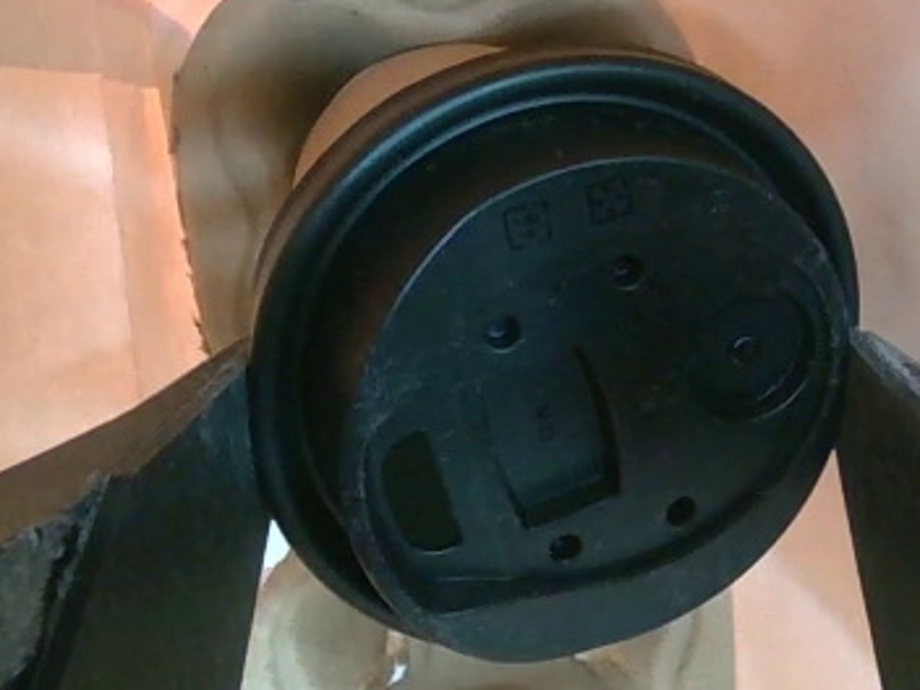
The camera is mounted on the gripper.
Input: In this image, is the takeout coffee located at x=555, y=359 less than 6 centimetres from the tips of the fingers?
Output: yes
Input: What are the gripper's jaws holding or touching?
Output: A cup with a black lid
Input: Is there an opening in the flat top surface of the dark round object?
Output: Yes, there is.
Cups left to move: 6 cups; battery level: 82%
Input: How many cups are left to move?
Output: There are 6 cups left to move.
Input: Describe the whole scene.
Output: A takeout cup with a black plastic lid fills most of the view, with a dark gripper jaw on either side of it. Around it are tan, molded-looking material that resembles a cup carrier and a pale orange-brown, paper-like surface.
